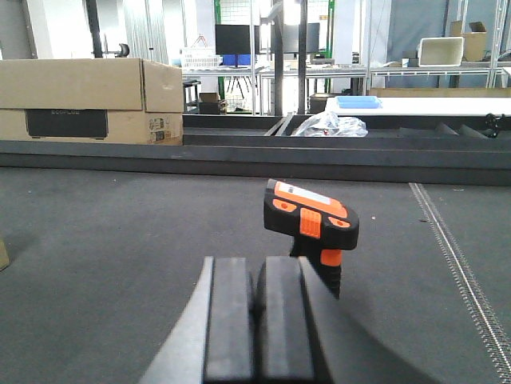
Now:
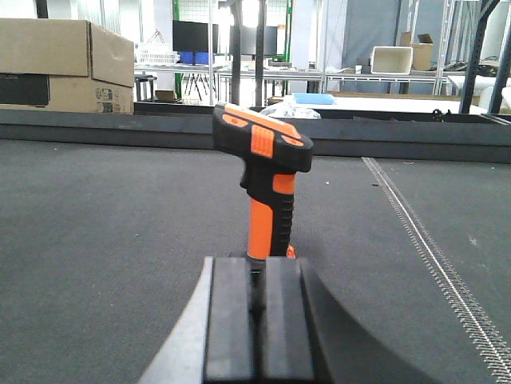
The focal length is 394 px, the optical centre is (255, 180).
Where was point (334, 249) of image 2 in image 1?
[382, 302]
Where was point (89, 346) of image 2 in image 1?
out of view
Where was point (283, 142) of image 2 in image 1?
[330, 225]
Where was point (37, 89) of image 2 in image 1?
[96, 123]
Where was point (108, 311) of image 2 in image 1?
hidden
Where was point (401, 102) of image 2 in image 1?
[451, 102]
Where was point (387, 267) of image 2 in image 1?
[435, 326]
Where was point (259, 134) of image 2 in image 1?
[307, 217]
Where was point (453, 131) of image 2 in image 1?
[505, 157]
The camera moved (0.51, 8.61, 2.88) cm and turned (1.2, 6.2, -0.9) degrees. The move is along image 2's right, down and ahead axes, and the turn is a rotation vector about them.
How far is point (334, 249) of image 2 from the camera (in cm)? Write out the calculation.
Same point in image 1: (382, 302)
Lens distortion: small
Without the rotation = (382, 302) rotated by (-1.2, -6.2, 0.9) degrees = (335, 309)
Parallax in y = 309 - 249 = 60 px
Pixels from centre = 309 - 180 = 129 px
Depth = (focal length * move down - pixels from centre * move ahead) / parallax = (394 * 8.61 - 129 * 2.88) / 60 = (3392.34 - 371.52) / 60 = 3020.82 / 60 = 50.3 cm
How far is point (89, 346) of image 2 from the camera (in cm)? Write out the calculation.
Same point in image 1: out of view, so can't triangulate
Depth by eye: about 33.0 cm
